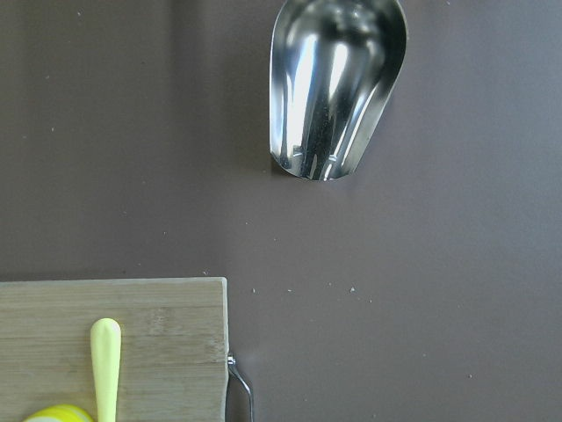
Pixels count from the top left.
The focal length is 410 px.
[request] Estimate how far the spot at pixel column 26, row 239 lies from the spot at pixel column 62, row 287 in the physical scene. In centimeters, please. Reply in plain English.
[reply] Straight-line distance, the spot at pixel column 62, row 287 to the spot at pixel column 26, row 239: 5.5 centimeters.
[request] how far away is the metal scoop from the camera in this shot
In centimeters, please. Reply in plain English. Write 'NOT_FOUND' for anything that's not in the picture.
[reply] The metal scoop appears at a camera distance of 31.5 centimeters.
